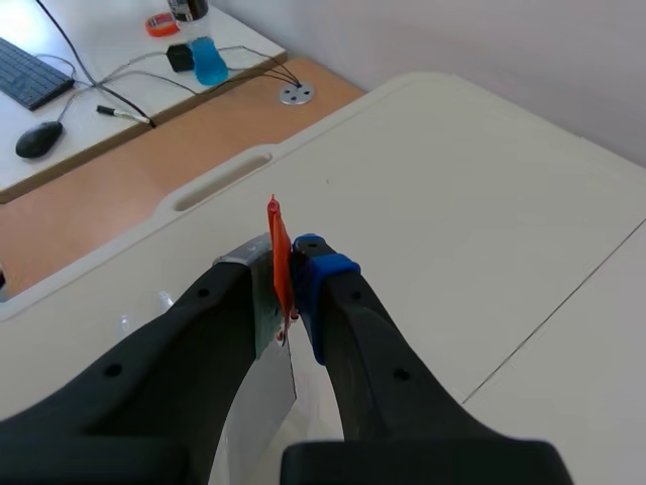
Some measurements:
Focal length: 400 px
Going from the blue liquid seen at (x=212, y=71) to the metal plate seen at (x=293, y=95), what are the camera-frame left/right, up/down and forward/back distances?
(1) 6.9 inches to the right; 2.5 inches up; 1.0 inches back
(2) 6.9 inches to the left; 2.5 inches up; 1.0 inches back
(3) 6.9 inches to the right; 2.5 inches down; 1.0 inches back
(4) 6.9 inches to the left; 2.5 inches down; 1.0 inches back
3
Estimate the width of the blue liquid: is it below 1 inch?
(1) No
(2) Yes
1
